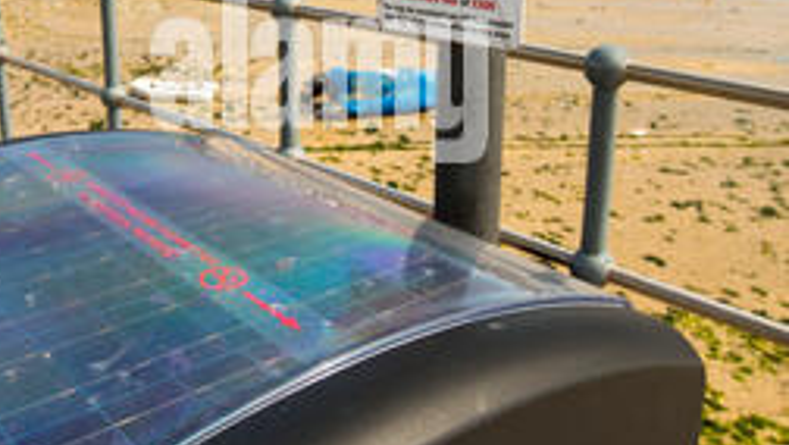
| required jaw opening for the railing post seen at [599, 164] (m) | 0.063 |
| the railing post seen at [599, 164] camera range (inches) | 107.1 |
